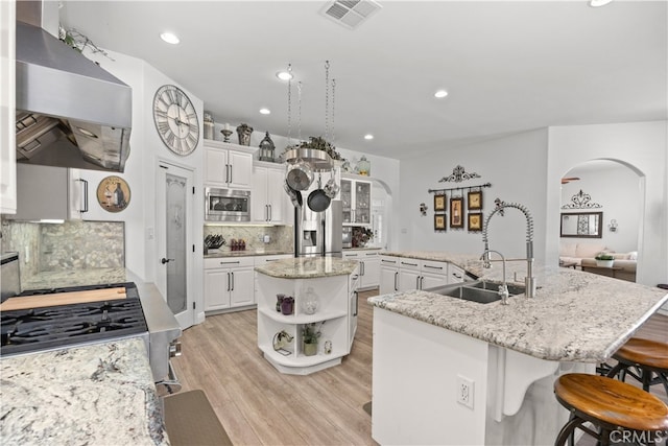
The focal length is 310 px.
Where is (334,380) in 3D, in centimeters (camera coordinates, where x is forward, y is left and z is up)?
(259, 0, -132)

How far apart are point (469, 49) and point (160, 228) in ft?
11.5

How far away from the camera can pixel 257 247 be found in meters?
5.28

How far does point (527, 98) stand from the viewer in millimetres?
3795

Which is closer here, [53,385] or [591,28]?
[53,385]

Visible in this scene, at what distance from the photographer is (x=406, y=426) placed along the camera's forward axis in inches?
64.6

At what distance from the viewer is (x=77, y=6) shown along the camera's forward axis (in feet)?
7.40

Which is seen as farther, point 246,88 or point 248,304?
point 248,304

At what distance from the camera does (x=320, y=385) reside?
2506 mm

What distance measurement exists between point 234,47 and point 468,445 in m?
3.24

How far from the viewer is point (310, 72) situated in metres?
3.17

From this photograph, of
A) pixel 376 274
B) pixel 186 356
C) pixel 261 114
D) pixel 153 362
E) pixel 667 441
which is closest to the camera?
pixel 153 362

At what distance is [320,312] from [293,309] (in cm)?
27

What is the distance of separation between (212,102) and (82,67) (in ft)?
10.8

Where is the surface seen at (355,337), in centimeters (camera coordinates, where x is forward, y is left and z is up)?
(351, -24, -131)

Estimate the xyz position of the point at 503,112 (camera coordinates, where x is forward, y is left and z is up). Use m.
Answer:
(4.26, -2.34, 1.53)

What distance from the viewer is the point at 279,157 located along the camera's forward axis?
538 cm

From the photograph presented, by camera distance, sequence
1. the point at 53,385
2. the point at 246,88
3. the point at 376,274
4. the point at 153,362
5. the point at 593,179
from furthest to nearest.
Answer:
the point at 593,179 > the point at 376,274 > the point at 246,88 > the point at 153,362 > the point at 53,385

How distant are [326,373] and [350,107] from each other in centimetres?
322

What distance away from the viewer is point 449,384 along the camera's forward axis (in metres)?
1.43

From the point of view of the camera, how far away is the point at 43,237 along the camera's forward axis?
2547 millimetres

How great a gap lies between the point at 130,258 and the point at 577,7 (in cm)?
421

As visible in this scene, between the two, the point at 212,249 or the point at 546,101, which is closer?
the point at 546,101
